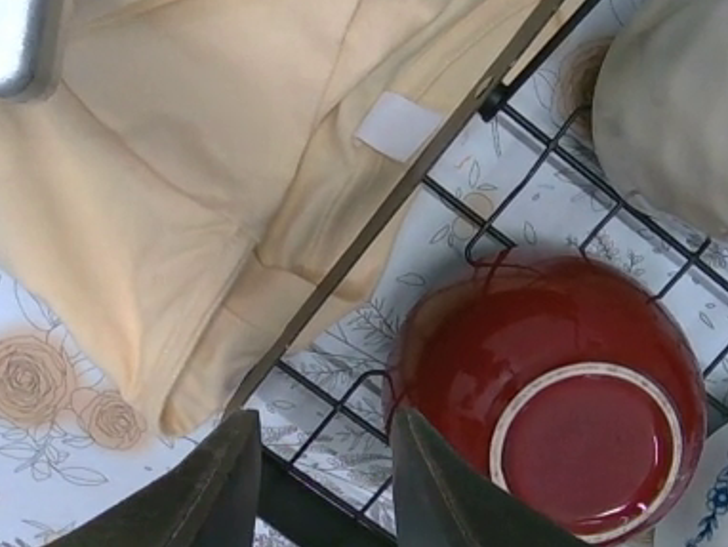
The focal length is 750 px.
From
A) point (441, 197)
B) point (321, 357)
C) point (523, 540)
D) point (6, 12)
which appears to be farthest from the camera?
point (321, 357)

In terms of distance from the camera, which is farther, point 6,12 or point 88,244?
point 88,244

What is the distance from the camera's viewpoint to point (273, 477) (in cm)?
29.0

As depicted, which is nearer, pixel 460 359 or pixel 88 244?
pixel 460 359

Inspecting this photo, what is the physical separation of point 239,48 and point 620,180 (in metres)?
0.146

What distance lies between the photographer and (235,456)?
0.111 m

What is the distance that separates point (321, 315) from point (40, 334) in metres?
0.120

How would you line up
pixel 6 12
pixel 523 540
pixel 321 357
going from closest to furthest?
pixel 523 540
pixel 6 12
pixel 321 357

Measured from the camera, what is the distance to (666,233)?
288 millimetres

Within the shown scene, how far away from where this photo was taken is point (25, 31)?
0.120 metres

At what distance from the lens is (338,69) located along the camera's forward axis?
0.929ft

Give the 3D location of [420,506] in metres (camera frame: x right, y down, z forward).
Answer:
(0.008, 0.031, 0.100)

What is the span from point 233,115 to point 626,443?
0.181 meters

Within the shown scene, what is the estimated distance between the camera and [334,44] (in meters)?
0.282

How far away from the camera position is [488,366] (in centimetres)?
23.7

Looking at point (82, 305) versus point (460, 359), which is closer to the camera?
point (460, 359)

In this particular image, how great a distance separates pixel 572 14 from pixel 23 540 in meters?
0.308

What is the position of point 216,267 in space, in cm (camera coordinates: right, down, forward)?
(-5.4, -0.2, 27.5)

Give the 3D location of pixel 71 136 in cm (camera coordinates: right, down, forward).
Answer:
(-11.5, -5.4, 29.2)

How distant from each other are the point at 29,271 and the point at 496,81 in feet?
0.611

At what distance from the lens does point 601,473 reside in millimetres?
233

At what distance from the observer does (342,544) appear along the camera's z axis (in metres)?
0.273

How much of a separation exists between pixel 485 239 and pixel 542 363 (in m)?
0.081
